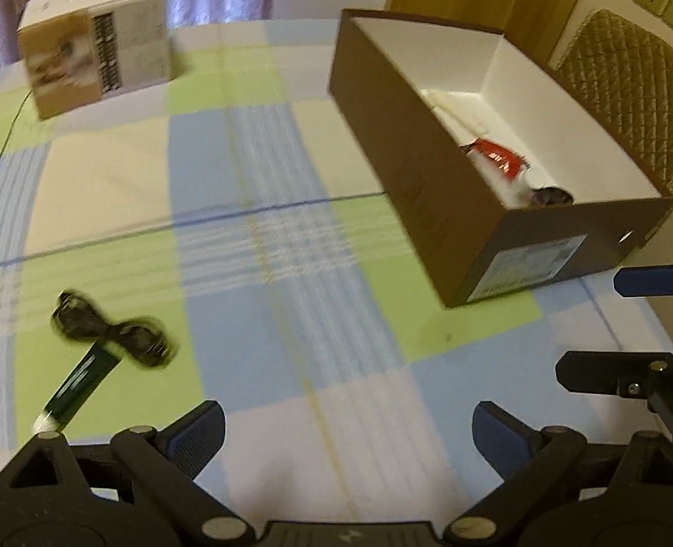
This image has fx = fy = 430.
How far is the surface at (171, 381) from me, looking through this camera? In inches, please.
11 inches from the camera.

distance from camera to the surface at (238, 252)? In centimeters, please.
About 35 centimeters.

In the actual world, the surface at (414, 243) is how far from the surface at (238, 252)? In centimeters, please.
Around 15 centimeters.

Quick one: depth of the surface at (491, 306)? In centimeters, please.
That's 35 centimeters.

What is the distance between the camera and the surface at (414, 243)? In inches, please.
It's about 15 inches away.

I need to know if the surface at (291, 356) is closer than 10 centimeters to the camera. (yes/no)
no

